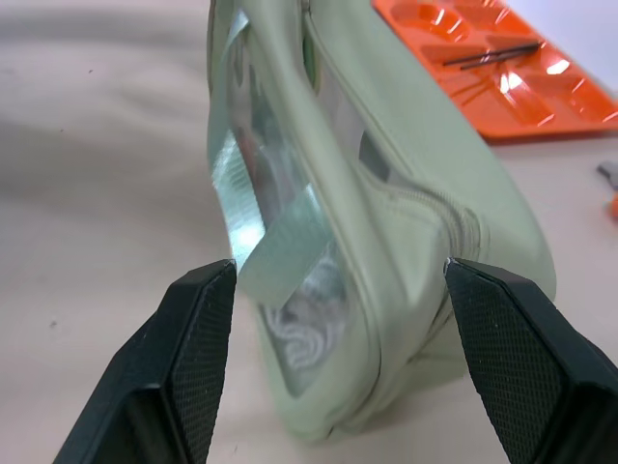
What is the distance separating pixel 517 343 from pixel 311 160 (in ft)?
0.263

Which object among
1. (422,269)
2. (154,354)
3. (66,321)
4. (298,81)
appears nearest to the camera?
(154,354)

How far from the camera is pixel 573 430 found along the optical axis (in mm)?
60

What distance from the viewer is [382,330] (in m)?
0.102

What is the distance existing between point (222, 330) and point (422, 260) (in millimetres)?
60

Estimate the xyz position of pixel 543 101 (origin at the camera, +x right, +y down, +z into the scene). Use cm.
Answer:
(30.0, -16.4, 47.6)

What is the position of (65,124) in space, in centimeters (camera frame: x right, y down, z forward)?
(-20.5, -9.2, 32.2)

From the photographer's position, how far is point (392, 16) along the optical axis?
1.817 feet

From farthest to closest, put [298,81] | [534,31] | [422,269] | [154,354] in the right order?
[534,31] > [298,81] > [422,269] > [154,354]

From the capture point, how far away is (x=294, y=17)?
0.158m

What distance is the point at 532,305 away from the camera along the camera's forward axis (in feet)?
0.232

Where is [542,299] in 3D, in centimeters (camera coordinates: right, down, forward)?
(4.6, 1.3, 7.3)

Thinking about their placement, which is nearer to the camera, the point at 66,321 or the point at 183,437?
the point at 183,437

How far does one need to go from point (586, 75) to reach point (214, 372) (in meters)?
0.664

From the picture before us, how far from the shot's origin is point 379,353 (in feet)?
0.341

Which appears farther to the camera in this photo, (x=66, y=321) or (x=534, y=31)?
(x=534, y=31)

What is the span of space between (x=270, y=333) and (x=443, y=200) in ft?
0.461

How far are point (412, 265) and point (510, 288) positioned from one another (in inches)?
1.45

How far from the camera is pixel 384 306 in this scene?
103 mm

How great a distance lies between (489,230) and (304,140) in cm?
6.7

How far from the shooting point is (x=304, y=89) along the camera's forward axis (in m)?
0.139

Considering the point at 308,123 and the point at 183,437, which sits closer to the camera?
the point at 183,437

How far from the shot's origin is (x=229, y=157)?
22.5 cm
